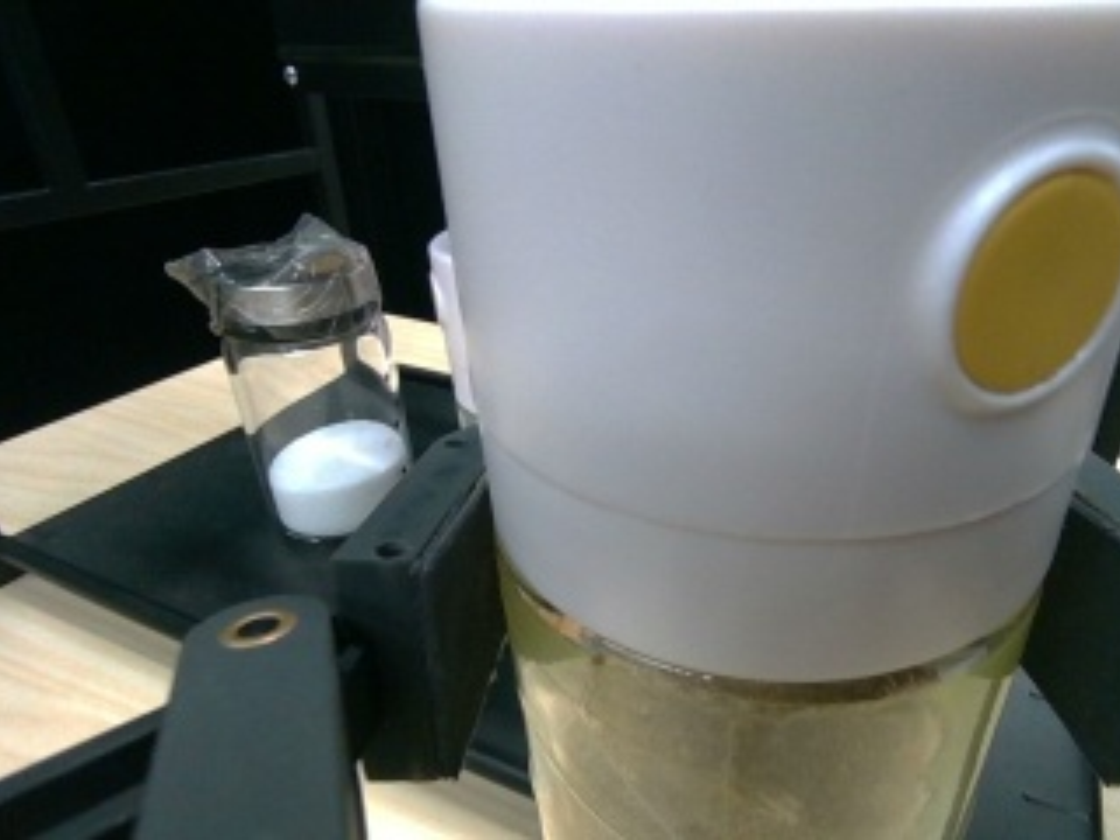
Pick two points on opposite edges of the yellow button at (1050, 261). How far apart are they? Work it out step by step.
True span: about 1.2 cm
Edges: (988, 386), (1096, 170)
Span in pixels = sqrt((1096 - 988)^2 + (386 - 170)^2) = 241 px
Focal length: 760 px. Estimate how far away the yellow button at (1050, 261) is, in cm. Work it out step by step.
Distance = focal length * true span / span in pixels = 760 * 1.2 / 241 = 3.8 cm
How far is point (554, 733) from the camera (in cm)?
7.0
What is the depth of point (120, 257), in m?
0.827
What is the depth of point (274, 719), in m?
0.052
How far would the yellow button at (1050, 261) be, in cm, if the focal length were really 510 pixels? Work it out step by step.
Distance = focal length * true span / span in pixels = 510 * 1.2 / 241 = 2.5 cm
